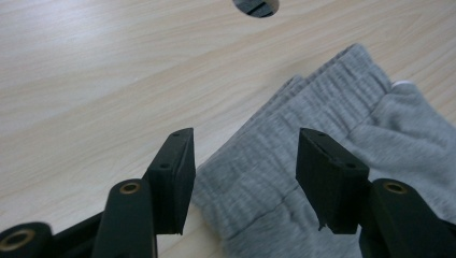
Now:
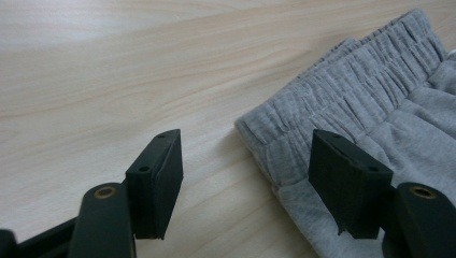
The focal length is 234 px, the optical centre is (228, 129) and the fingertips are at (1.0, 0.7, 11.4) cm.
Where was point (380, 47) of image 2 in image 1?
[320, 88]
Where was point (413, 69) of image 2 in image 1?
[355, 106]
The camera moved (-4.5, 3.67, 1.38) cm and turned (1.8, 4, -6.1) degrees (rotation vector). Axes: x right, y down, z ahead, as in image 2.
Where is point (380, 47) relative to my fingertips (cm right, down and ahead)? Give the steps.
Same point in image 1: (320, 88)
Lens distortion: small
Without the rotation = (320, 88) rotated by (-1.8, -4, 6.1) degrees = (305, 105)
Disparity in x = 305 - 380 = -75 px
Pixels from centre = 305 - 228 = 77 px
Depth = (focal length * move right - pixels from centre * move ahead) / disparity = (234 * (-4.5) - 77 * 1.38) / (-75) = (-1053 - 106.26) / (-75) = -1159.26 / (-75) = 15.5 cm
Right of the camera = (x - centre x) * depth / focal length = (380 - 228) * 15.5 / 234 = 10.1 cm
Down from the camera = (y - centre y) * depth / focal length = (47 - 129) * 15.5 / 234 = -5.4 cm
Offset = (right, down, depth) - fingertips = (10.1, -5.4, 15.5) - (1.0, 0.7, 11.4) = (9.1, -6.1, 4.1) cm
Would closing now pinch that exact spot? no
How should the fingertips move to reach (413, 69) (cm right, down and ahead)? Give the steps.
Same point in image 1: (355, 106)
Lens distortion: small
Without the rotation = (355, 106) rotated by (-1.8, -4, 6.1) degrees = (336, 126)
Disparity in x = 336 - 413 = -77 px
Pixels from centre = 336 - 228 = 108 px
Depth = (focal length * move right - pixels from centre * move ahead) / disparity = (234 * (-4.5) - 108 * 1.38) / (-77) = (-1053 - 149.04) / (-77) = -1202.04 / (-77) = 15.6 cm
Right of the camera ~ 12.5 cm
Down from the camera ~ -4.0 cm
Offset = (right, down, depth) - fingertips = (12.5, -4.0, 15.6) - (1.0, 0.7, 11.4) = (11.5, -4.7, 4.2) cm
Would closing now pinch that exact spot? no
